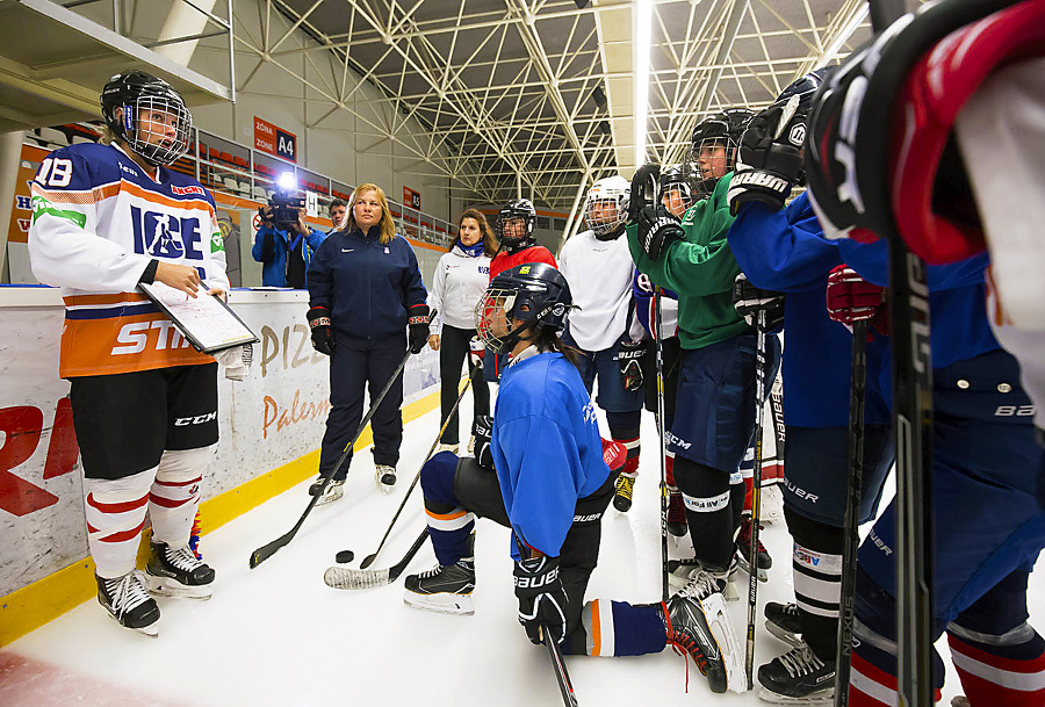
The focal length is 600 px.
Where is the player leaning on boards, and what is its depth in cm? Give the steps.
Location: (131, 340)
Edge pixels: (117, 76), (150, 633)
Apparent size = sqrt((150 - 117)**2 + (633 - 76)**2) = 558 px
Actual size ~ 167.2 cm
Distance from the camera = focal length * actual size / apparent size = 600 * 167.2 / 558 = 179.8 cm
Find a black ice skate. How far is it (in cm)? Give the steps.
Location: (694, 639)
Edge pixels: (672, 597), (725, 691)
Apparent size = sqrt((725 - 672)**2 + (691 - 597)**2) = 108 px
Actual size ~ 29.8 cm
Distance from the camera = focal length * actual size / apparent size = 600 * 29.8 / 108 = 165.6 cm
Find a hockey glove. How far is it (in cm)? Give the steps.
Location: (769, 157)
Edge pixels: (735, 215), (794, 96)
Apparent size = sqrt((794 - 735)**2 + (215 - 96)**2) = 133 px
Actual size ~ 29.4 cm
Distance from the camera = focal length * actual size / apparent size = 600 * 29.4 / 133 = 132.6 cm
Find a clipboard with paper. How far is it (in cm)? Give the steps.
Location: (201, 318)
Edge pixels: (138, 285), (252, 343)
Apparent size = sqrt((252 - 138)**2 + (343 - 285)**2) = 128 px
Actual size ~ 39.8 cm
Distance from the camera = focal length * actual size / apparent size = 600 * 39.8 / 128 = 186.6 cm
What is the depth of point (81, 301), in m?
1.748
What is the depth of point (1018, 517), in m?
1.025
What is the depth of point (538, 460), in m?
1.486
